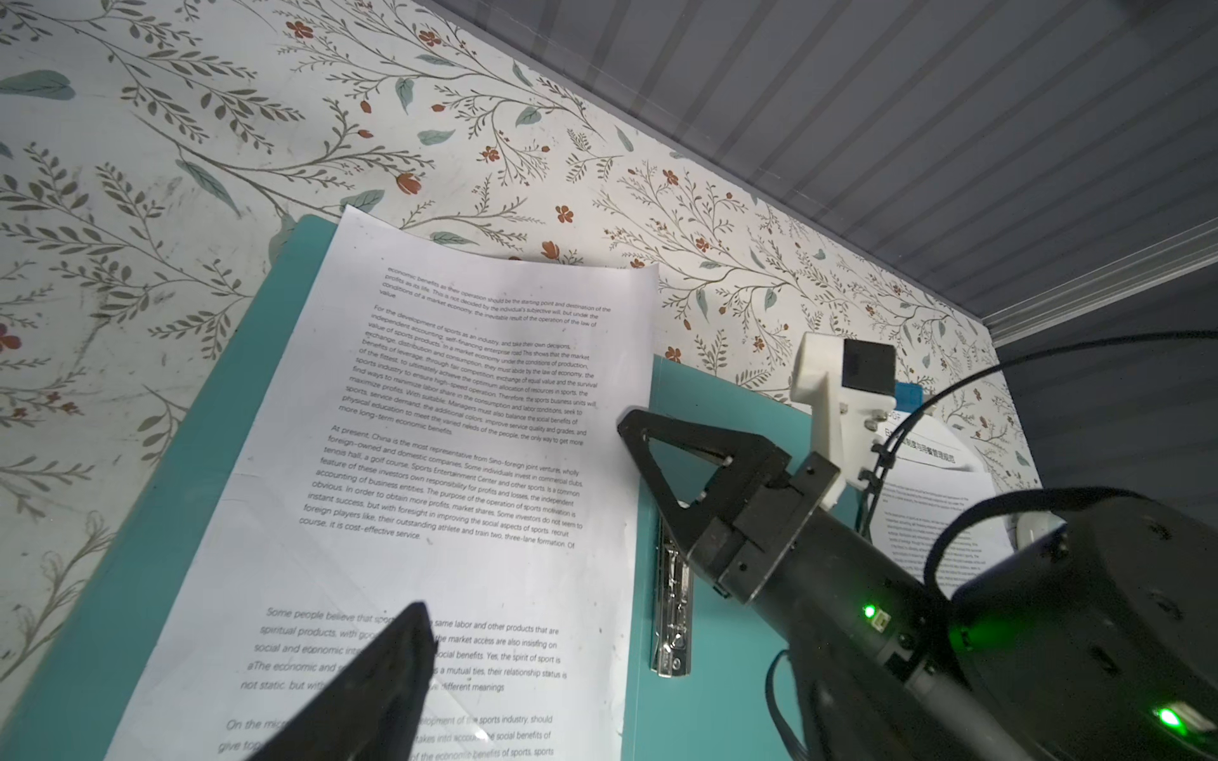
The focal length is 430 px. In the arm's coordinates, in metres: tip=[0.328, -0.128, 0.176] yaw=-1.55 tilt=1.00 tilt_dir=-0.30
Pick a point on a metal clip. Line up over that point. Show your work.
Metal clip: pixel (674, 574)
Spot straight below the gripper: (468, 617)
Error right in the image ~ 0.126 m
Error up in the image ~ 0.021 m
Image right, in the arm's axes = (cos(yaw), sin(yaw)) = (cos(-1.55), sin(-1.55)) = (0.021, -1.000)
Image up, in the arm's axes = (-sin(yaw), cos(yaw)) = (1.000, 0.021)
Move = error right * image right + error up * image up = 0.126 * (0.021, -1.000) + 0.021 * (1.000, 0.021) = (0.024, -0.126) m
Goal = tip + move = (0.328, -0.128) + (0.024, -0.126) = (0.352, -0.254) m
Length of the move = sqrt(0.024**2 + (-0.126)**2) = 0.128 m
Lined up to begin with (within 0.02 m)? 0.128 >= 0.02, so no
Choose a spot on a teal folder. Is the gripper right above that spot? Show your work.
Teal folder: pixel (700, 715)
Spot straight below the gripper: (468, 617)
Error right in the image ~ 0.146 m
Error up in the image ~ -0.052 m
Image right, in the arm's axes = (cos(yaw), sin(yaw)) = (cos(-1.55), sin(-1.55)) = (0.021, -1.000)
Image up, in the arm's axes = (-sin(yaw), cos(yaw)) = (1.000, 0.021)
Move = error right * image right + error up * image up = 0.146 * (0.021, -1.000) + (-0.052) * (1.000, 0.021) = (-0.049, -0.147) m
Goal = tip + move = (0.328, -0.128) + (-0.049, -0.147) = (0.279, -0.275) m
Length of the move = sqrt((-0.049)**2 + (-0.147)**2) = 0.155 m
Lined up (within 0.02 m)? 0.155 >= 0.02, so no
